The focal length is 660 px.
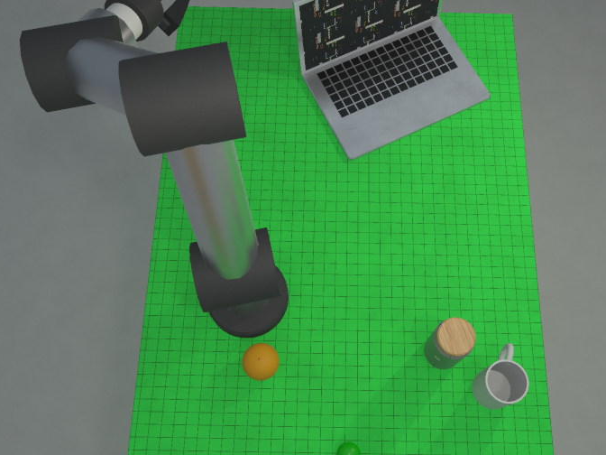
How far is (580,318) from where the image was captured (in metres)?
1.969

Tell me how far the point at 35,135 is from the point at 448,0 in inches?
59.75

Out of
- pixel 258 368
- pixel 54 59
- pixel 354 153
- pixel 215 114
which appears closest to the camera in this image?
pixel 215 114

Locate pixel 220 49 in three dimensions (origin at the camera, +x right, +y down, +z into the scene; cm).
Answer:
(-8.9, -19.2, 71.9)

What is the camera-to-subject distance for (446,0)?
2.387m

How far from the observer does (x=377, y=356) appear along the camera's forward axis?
1136 millimetres

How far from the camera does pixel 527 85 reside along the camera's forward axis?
7.400 ft

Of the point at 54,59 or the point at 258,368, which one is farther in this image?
the point at 258,368

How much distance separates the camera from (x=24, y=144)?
87.61 inches

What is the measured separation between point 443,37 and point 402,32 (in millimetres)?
84

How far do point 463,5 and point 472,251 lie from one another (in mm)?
1479

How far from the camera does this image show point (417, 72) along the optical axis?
1317 mm

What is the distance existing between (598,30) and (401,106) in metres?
1.431

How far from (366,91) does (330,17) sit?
0.541ft

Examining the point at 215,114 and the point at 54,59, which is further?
the point at 54,59

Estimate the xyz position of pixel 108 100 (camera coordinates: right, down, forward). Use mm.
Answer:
(-232, -152, 803)

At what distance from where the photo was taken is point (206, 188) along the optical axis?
0.809 metres

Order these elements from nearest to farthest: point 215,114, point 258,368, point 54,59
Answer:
point 215,114 → point 54,59 → point 258,368

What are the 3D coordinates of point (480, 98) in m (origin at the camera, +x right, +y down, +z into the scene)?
(0.351, -0.255, 1.293)

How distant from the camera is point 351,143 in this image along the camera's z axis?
126.6 centimetres

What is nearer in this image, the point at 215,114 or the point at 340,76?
the point at 215,114

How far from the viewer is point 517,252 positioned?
47.00 inches

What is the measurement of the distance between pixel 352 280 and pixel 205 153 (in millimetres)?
498
